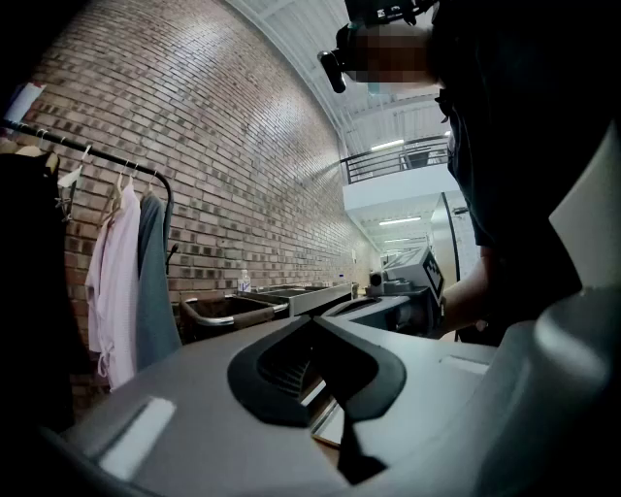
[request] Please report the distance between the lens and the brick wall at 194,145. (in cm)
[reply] 62.7 cm
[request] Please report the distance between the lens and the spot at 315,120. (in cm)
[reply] 244.5 cm
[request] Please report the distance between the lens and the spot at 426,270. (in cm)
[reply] 15.0 cm
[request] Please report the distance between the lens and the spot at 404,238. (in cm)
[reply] 496.1 cm
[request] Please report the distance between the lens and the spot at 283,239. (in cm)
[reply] 128.9 cm
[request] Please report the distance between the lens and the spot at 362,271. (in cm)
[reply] 415.9 cm
